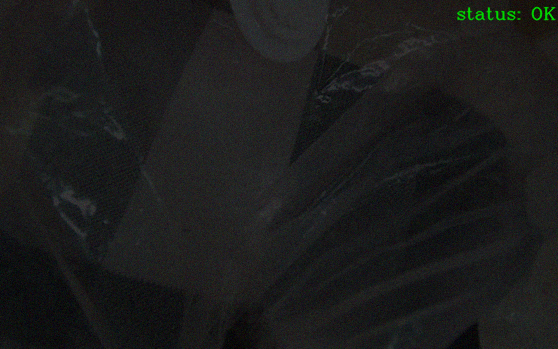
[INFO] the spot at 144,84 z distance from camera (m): 0.118
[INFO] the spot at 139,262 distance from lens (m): 0.123
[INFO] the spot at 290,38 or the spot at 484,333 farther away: spot at 484,333
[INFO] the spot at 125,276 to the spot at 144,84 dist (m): 0.087
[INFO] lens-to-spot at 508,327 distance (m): 0.272
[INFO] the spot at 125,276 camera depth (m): 0.121
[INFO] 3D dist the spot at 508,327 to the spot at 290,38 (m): 0.319
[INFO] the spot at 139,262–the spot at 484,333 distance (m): 0.308
